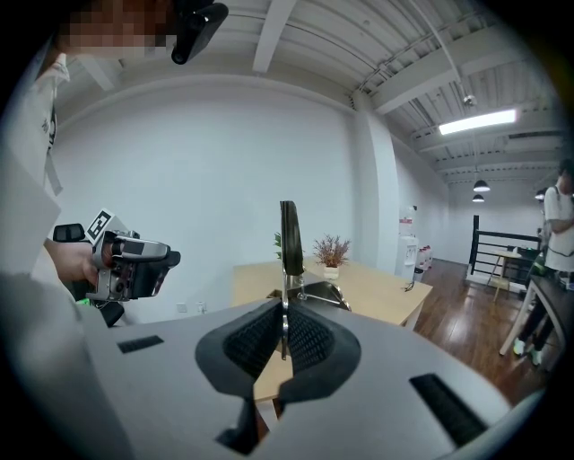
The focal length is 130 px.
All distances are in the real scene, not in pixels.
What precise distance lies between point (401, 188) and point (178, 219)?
3101 millimetres

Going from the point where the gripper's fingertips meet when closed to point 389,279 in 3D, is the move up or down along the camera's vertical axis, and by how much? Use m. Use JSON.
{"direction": "down", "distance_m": 0.242}

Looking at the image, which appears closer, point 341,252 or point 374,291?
point 374,291

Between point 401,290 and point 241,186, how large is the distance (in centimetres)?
130.4

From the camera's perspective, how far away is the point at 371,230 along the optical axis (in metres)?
1.414

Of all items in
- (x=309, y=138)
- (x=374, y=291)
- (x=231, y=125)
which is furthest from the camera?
(x=309, y=138)

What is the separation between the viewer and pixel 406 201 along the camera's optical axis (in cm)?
194.1

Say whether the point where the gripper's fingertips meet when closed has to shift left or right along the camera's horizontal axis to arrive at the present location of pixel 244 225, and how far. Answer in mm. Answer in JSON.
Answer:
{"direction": "left", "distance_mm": 334}

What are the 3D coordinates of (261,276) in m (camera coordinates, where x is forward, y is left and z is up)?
(0.904, 0.162, -0.306)

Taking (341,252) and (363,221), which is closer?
(341,252)

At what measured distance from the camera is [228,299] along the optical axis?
1.111 meters

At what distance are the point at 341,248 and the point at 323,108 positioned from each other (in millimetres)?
1688

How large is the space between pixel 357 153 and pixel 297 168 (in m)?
0.928

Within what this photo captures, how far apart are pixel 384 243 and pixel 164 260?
182.7 cm

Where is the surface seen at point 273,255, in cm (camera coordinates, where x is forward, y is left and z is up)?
(122.1, 10.7, -21.5)

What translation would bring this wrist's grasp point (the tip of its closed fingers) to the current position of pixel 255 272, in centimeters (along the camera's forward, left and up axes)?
(86.0, 21.2, -24.8)

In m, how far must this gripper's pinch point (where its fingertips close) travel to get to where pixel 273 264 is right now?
1.058

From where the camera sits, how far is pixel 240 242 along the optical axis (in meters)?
1.115

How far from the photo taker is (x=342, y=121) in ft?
4.492

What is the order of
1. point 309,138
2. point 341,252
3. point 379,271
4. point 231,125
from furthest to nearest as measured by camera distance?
point 309,138 → point 231,125 → point 379,271 → point 341,252

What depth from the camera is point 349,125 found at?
1.411 m

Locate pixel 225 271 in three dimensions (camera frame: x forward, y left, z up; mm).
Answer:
(1089, 511, -342)

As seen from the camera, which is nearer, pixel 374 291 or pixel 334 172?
pixel 374 291

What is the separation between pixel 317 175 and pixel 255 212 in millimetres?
744

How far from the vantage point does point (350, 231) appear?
151.2 centimetres

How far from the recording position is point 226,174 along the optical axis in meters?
1.022

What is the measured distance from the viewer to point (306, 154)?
4.079 feet
